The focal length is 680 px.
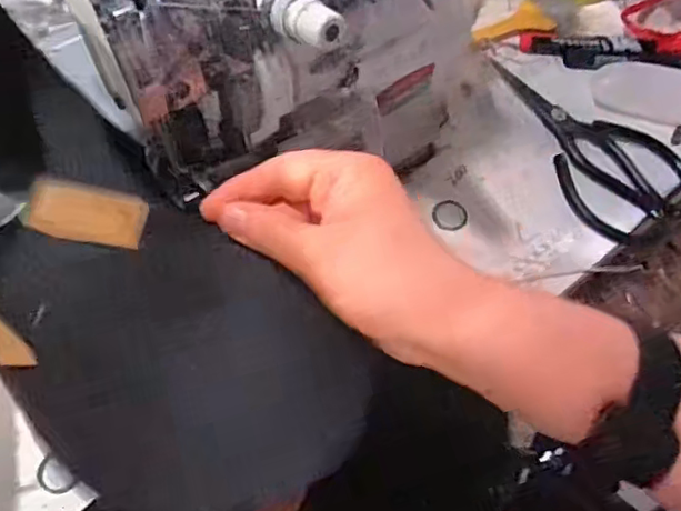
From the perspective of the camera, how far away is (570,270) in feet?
1.570

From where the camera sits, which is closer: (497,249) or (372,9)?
(372,9)

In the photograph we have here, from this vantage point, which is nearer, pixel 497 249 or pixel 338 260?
pixel 338 260

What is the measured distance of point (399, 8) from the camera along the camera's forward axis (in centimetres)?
37.7

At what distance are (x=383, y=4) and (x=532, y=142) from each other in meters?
0.208

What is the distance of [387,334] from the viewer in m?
0.306

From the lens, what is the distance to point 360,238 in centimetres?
30.3

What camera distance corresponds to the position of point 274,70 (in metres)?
0.335

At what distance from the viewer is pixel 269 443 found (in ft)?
1.153

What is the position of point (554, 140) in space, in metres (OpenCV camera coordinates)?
(0.165, -0.089, 0.521)

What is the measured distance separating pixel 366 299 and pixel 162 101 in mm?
132

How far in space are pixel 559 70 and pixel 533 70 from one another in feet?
0.066

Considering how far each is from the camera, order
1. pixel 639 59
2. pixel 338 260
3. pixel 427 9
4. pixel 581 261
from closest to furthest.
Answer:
pixel 338 260
pixel 427 9
pixel 581 261
pixel 639 59

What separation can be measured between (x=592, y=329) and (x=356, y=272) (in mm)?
107

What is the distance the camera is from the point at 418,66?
420mm

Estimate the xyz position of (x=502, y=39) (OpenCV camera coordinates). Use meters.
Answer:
(0.136, -0.182, 0.562)

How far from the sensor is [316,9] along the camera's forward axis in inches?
11.53

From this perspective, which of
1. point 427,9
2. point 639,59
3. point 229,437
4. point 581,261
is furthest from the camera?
point 639,59

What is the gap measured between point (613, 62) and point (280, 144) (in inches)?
12.42

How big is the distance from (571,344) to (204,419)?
0.178 metres

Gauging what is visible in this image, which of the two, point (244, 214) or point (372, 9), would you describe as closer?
point (244, 214)

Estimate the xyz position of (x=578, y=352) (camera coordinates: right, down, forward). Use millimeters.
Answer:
(103, 41, 295)

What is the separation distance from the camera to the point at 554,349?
0.295 metres
